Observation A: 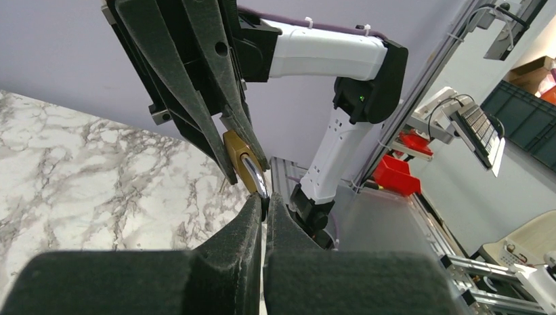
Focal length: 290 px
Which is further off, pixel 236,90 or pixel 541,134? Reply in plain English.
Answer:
Looking at pixel 236,90 and pixel 541,134, the one further back is pixel 541,134.
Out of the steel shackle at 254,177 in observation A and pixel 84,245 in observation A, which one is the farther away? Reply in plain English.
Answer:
Measured from the camera, the farther of the steel shackle at 254,177 in observation A and pixel 84,245 in observation A is pixel 84,245 in observation A.
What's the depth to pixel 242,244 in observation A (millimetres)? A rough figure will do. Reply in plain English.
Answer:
The estimated depth of pixel 242,244 in observation A from the camera is 82 mm.
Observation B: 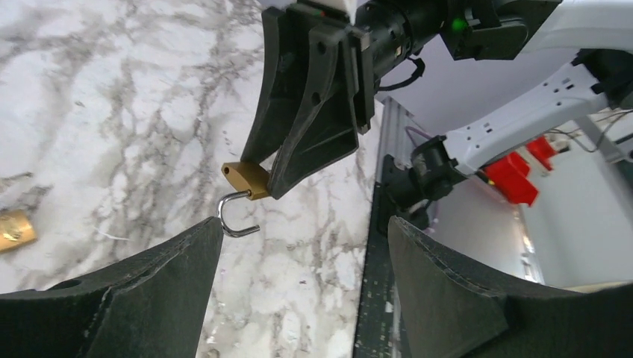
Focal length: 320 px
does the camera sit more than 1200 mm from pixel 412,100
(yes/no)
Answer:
No.
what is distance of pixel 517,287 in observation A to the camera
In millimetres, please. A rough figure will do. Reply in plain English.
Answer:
The camera is separated from pixel 517,287 in observation A by 854 mm.
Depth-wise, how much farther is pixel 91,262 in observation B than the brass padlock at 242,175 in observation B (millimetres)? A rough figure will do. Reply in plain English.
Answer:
Relative to the camera, pixel 91,262 in observation B is deeper than the brass padlock at 242,175 in observation B by 53 mm.
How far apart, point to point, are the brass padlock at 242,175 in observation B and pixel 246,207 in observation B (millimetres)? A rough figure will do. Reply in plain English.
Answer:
Going straight from the brass padlock at 242,175 in observation B to pixel 246,207 in observation B covers 188 mm.
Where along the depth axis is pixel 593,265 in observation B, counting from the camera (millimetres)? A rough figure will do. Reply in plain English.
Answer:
From the lens, pixel 593,265 in observation B is about 2048 mm away.
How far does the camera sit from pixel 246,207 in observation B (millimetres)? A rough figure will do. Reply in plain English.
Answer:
Along the camera's viewing axis, pixel 246,207 in observation B is 418 mm out.
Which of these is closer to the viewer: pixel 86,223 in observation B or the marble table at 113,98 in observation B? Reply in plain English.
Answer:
Depth-wise, of pixel 86,223 in observation B and the marble table at 113,98 in observation B, the nearer is pixel 86,223 in observation B.
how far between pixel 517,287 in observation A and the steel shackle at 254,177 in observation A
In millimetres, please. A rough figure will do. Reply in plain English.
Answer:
As the crow flies, pixel 517,287 in observation A to the steel shackle at 254,177 in observation A is 1068 mm.
